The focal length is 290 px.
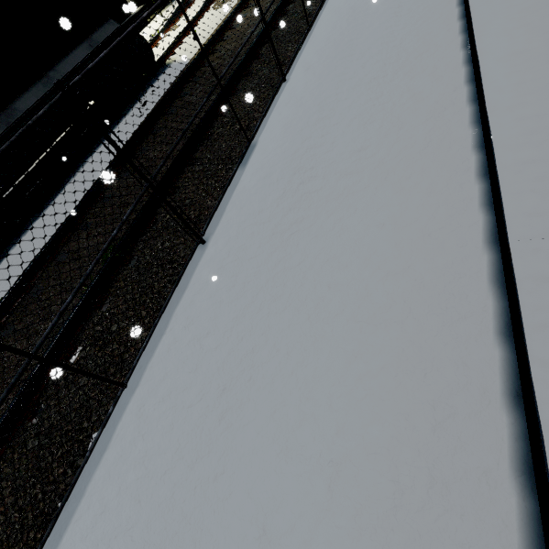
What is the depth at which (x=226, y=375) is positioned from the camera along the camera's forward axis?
324cm

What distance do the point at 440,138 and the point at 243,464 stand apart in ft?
15.0

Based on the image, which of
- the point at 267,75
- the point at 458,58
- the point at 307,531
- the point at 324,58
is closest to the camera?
the point at 307,531

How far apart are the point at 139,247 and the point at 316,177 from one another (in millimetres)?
2867

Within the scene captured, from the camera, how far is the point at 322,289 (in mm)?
3405

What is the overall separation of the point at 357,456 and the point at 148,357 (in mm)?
2450

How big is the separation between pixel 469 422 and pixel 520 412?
0.35m

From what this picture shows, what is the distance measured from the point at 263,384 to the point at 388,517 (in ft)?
4.85

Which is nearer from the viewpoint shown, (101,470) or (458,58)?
(101,470)

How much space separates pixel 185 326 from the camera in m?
3.56

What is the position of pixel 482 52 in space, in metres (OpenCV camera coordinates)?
(2.69, -2.87, 3.85)

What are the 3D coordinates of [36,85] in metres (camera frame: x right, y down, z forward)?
(-5.39, -4.26, 6.75)

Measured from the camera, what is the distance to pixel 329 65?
567 cm

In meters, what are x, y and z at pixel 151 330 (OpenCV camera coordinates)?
(-1.46, 0.67, 3.49)

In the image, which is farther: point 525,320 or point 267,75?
point 267,75

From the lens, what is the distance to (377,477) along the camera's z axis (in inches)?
89.0

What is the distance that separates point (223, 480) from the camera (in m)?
2.70

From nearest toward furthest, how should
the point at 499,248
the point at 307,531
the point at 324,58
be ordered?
1. the point at 307,531
2. the point at 499,248
3. the point at 324,58

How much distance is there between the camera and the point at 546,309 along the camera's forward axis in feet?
6.67

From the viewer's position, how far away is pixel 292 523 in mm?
2300

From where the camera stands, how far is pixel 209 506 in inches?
103

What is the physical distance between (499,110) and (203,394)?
4437 mm

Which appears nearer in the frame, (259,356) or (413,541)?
(413,541)
